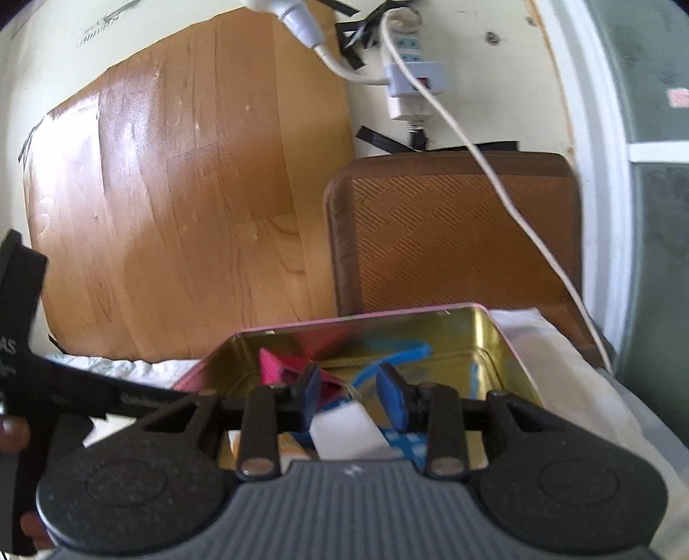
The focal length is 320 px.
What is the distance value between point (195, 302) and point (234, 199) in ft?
0.567

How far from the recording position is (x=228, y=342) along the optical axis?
14.33 inches

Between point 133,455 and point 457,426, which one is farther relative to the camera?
point 457,426

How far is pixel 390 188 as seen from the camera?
369mm

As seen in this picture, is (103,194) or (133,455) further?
(103,194)

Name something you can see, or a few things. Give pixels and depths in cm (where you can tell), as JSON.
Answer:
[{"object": "white block", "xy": [347, 433], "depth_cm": 20.8}, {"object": "wallet", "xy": [276, 368], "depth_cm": 28.8}, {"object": "tin", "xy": [495, 353], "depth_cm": 28.7}, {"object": "blue strap", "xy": [394, 358]}]

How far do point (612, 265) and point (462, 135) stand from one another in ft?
0.912

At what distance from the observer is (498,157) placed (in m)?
0.354

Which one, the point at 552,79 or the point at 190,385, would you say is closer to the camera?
the point at 190,385

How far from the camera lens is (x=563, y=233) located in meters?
0.375

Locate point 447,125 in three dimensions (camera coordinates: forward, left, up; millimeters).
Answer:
(362, -124, 228)

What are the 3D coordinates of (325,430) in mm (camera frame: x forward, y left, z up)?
(216, 19, -92)

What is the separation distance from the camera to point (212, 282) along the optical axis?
44.1 centimetres

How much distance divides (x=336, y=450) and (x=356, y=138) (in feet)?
1.158

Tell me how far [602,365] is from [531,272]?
0.162 metres

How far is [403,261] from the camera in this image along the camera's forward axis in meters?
0.399

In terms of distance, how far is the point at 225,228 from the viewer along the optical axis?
410 millimetres

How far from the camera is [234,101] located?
0.347m
